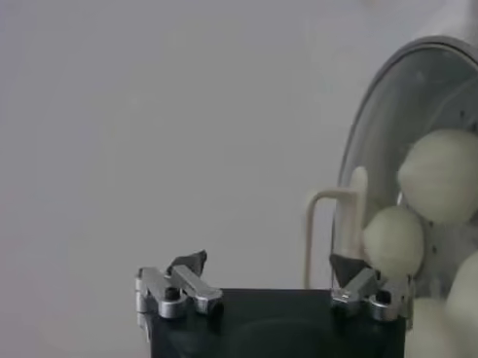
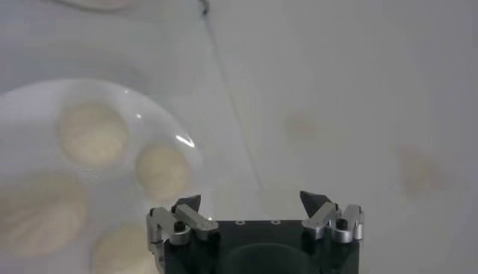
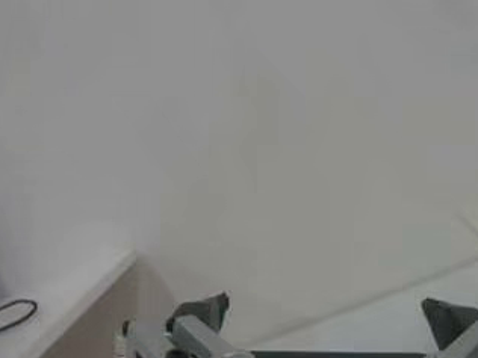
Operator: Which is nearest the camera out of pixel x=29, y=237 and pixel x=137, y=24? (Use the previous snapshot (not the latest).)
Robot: Pixel x=29, y=237
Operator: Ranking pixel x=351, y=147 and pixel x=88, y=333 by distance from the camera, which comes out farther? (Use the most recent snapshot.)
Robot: Pixel x=88, y=333
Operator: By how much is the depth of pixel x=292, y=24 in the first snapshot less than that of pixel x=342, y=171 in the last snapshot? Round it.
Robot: 12 cm
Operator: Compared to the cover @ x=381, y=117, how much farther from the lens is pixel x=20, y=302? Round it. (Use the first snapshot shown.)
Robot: 33 cm
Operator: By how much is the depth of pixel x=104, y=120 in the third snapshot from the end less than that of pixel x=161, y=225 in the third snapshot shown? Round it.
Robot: 17 cm
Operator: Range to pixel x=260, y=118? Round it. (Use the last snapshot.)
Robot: 72 cm
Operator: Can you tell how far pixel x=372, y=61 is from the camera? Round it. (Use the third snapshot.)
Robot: 68 cm
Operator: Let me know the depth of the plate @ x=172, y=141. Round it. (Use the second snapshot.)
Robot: 41 cm
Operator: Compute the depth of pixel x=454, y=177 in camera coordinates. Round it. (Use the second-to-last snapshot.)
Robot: 39 cm
